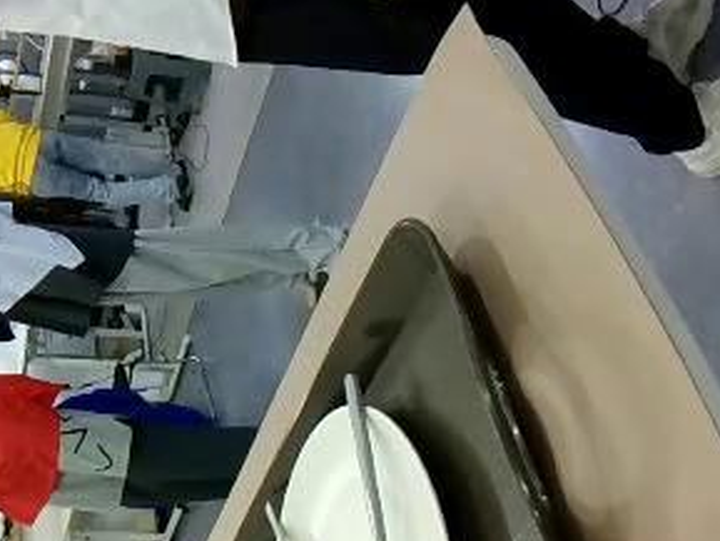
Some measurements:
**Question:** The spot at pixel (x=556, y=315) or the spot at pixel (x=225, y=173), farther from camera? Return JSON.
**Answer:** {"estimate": "spot at pixel (x=225, y=173)"}

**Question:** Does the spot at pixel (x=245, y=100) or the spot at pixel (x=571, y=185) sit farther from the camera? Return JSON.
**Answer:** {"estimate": "spot at pixel (x=245, y=100)"}

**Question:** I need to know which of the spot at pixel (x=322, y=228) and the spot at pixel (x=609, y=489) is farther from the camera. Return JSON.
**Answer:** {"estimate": "spot at pixel (x=322, y=228)"}

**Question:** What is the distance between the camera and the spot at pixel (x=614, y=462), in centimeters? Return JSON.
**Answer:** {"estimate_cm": 35}

